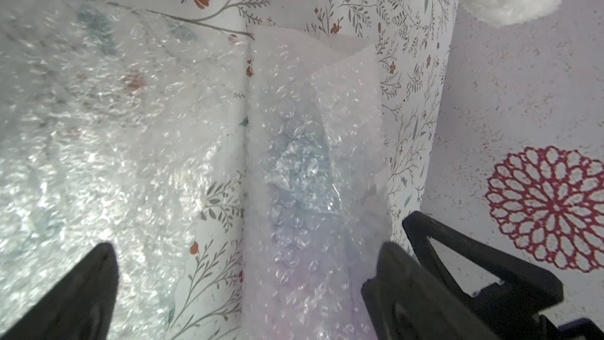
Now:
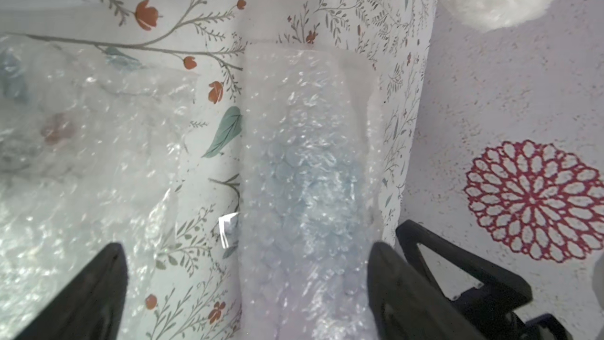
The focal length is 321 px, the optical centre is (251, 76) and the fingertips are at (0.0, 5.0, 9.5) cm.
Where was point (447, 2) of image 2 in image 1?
out of view
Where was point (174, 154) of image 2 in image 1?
[218, 115]
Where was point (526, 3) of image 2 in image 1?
out of view
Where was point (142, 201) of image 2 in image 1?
[197, 143]
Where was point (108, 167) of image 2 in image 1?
[172, 114]
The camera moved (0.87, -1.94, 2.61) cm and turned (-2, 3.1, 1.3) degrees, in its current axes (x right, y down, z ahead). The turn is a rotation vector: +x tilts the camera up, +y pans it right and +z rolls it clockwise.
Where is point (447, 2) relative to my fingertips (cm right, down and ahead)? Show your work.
In image 1: out of view, so can't triangulate
Depth by eye ≈ 25.2 cm
Right of the camera ≈ 15.4 cm
Down from the camera ≈ -5.5 cm
From the fingertips = (right, down, depth) - fingertips = (15.4, -5.5, 25.2) - (0.0, 5.0, 9.5) = (15.4, -10.5, 15.7) cm
Would the fingertips close on that exact spot? no
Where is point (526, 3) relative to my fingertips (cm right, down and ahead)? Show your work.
In image 1: out of view, so can't triangulate
Depth by eye ≈ 21.3 cm
Right of the camera ≈ 18.4 cm
Down from the camera ≈ -4.6 cm
From the fingertips = (right, down, depth) - fingertips = (18.4, -4.6, 21.3) - (0.0, 5.0, 9.5) = (18.4, -9.6, 11.8) cm
Would the fingertips close on that exact spot? no
